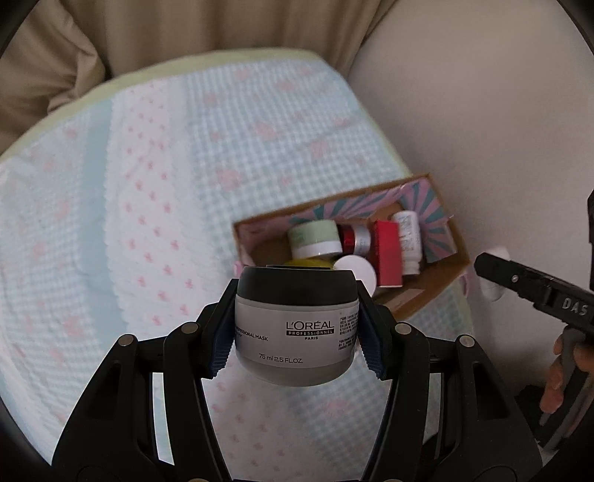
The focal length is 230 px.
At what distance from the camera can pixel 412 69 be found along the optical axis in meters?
0.479

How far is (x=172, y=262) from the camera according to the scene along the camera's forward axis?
11.00 inches

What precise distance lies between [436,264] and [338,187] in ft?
0.715

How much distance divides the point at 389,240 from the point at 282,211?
0.179m

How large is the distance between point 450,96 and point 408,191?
34.8 cm

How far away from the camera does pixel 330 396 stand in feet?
0.854

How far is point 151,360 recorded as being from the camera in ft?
0.199

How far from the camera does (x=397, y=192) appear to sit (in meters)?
0.353

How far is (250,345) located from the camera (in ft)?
0.280

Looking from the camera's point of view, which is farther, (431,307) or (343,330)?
(431,307)

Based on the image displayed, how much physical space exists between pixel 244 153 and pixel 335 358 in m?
0.349

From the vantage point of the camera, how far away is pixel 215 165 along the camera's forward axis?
34.9 centimetres

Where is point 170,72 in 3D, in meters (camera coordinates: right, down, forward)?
(-0.302, -0.378, 0.388)

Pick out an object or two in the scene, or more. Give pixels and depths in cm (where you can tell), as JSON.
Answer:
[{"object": "cardboard box", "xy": [453, 237], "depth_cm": 29.9}, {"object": "wall", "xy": [483, 111]}]

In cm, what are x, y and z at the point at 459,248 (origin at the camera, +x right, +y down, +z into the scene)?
(25.7, 3.0, 29.4)

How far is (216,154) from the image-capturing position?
35.7 cm

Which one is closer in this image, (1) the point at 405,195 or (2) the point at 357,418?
(2) the point at 357,418
